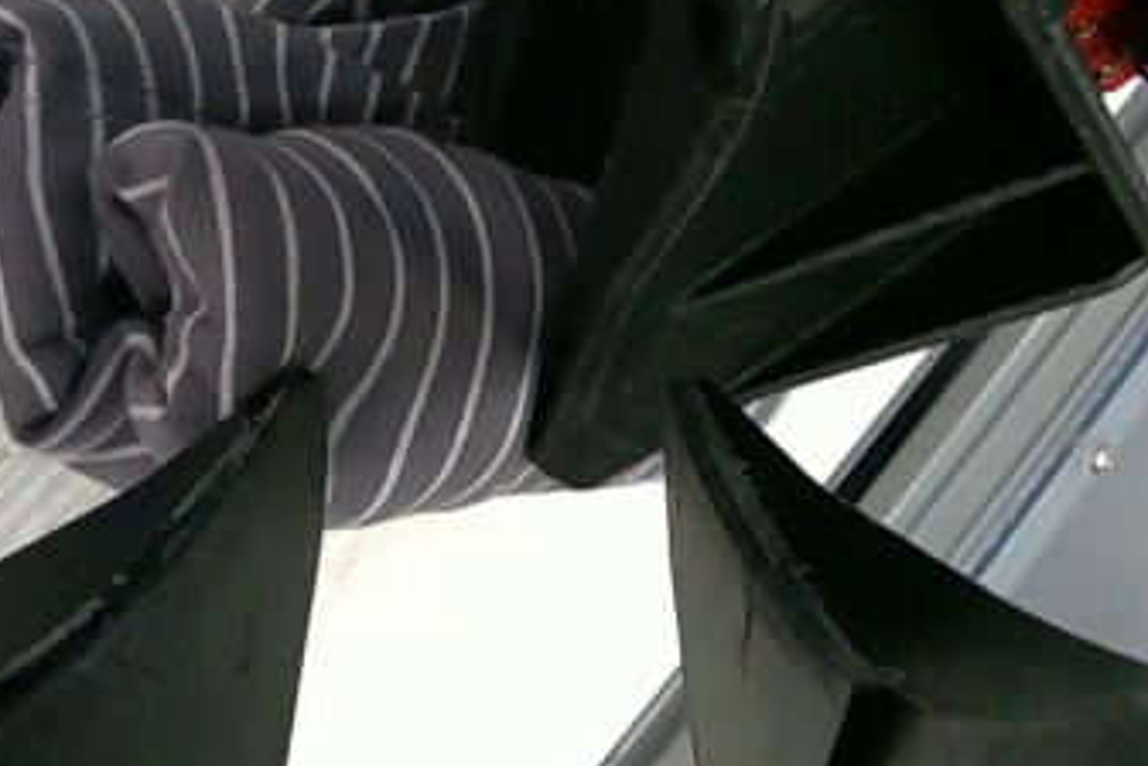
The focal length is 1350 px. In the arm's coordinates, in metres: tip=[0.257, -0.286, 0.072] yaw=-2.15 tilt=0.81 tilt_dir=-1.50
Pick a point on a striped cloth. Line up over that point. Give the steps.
Striped cloth: pixel (213, 196)
Spot straight below the gripper: (454, 370)
Offset right in the picture ≈ -0.022 m
Offset up in the picture ≈ 0.024 m
Picture right, in the arm's axes = (cos(yaw), sin(yaw)) = (cos(-2.15), sin(-2.15)) = (-0.547, -0.837)
Picture up, in the arm's axes = (-sin(yaw), cos(yaw)) = (0.837, -0.547)
Move = offset right × picture right + offset up × picture up = -0.022 × (-0.547, -0.837) + 0.024 × (0.837, -0.547) = (0.032, 0.005) m
New position = tip + move = (0.257, -0.286) + (0.032, 0.005) = (0.289, -0.281) m
Length of the move = √(0.032² + 0.005²) = 0.032 m
Lined up before moving (within 0.02 m)? 0.032 ≥ 0.02, so no
